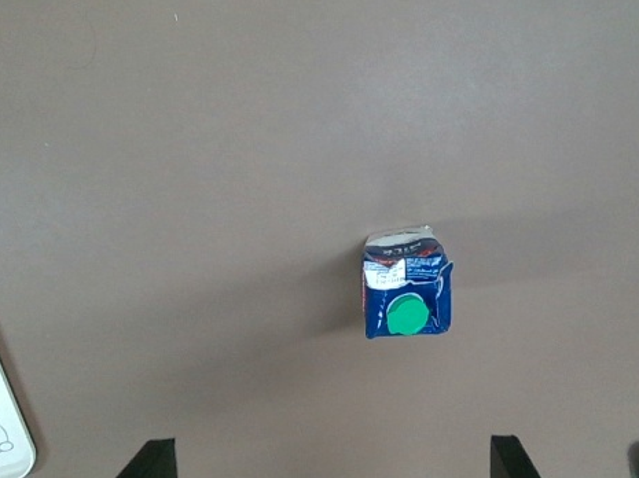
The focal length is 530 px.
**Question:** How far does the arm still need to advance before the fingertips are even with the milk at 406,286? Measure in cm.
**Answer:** That'd be 25.5 centimetres.

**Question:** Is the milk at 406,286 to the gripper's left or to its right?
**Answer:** Right!

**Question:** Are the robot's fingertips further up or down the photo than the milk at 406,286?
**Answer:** The robot's fingertips are further down in the photo.

